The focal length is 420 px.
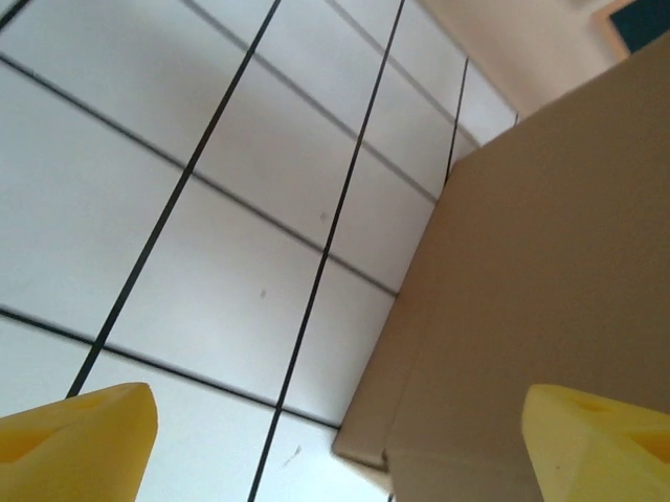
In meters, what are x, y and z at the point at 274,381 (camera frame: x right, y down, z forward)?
(-0.033, 0.072, 0.233)

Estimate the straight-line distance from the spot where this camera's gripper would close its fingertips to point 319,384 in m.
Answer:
0.164

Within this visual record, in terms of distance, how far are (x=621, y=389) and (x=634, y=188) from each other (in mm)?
96

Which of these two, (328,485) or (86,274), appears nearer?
(86,274)

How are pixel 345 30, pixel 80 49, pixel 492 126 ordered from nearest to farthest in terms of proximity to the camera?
1. pixel 80 49
2. pixel 345 30
3. pixel 492 126

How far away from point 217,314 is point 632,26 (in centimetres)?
49.2

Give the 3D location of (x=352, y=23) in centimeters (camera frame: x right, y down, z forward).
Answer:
(1.6, -19.0, 34.0)

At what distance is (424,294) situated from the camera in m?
0.276

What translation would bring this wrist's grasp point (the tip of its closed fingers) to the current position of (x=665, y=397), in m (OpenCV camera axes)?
(0.101, 0.011, 0.033)

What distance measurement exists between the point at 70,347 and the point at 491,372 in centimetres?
18.6

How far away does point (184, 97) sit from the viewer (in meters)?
0.235

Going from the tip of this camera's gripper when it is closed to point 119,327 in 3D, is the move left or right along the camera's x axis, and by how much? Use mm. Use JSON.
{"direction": "left", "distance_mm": 100}

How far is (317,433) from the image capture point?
0.243 metres

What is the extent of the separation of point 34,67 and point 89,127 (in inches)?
1.32

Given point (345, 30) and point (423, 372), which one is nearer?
point (423, 372)

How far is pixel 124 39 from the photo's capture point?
220 millimetres

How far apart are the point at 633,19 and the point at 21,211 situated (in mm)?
540

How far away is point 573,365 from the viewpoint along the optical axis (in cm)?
15.7

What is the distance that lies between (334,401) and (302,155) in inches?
6.32

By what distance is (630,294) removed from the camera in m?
0.156

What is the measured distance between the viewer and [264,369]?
231 millimetres

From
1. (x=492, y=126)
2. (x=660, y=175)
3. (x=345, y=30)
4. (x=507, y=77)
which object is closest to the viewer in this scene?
(x=660, y=175)

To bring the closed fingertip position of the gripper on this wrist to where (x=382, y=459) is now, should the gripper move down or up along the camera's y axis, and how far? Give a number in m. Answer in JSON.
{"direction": "down", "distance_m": 0.071}

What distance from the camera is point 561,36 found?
44.0 cm

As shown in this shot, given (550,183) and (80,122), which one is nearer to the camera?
(80,122)

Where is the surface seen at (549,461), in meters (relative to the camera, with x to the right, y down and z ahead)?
(0.045, 0.043, 0.085)

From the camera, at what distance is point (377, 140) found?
330 millimetres
